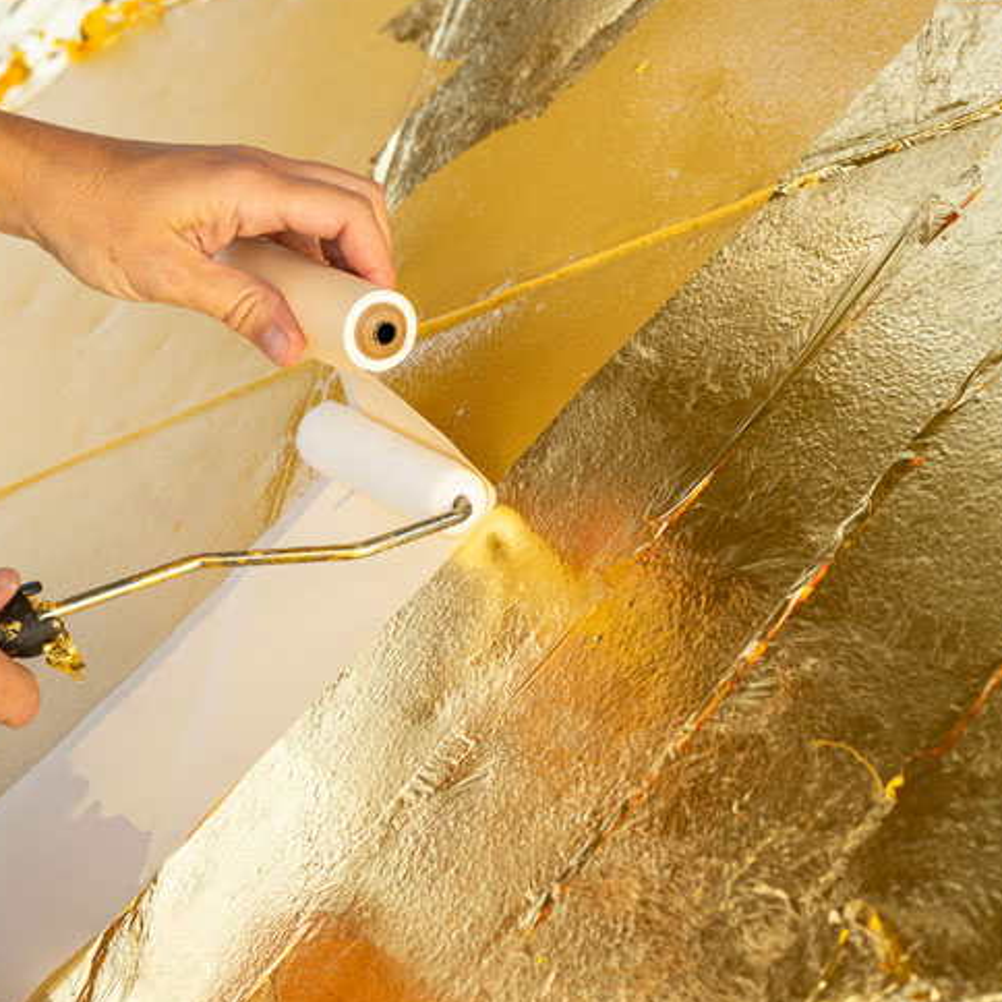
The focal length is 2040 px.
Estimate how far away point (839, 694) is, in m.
0.671
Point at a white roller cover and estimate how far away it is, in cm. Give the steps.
Location: (388, 464)
Edge pixels: (301, 427), (489, 508)
Size in pixels = √((489 − 301)² + (508 − 427)²) = 205 px
Physical size ≈ 8.2 cm
Distance = focal length × physical size ÷ size in pixels = 2040 × 8.2 ÷ 205 = 81.6 cm
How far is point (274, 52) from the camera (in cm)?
111.4
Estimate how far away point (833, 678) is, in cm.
67.6
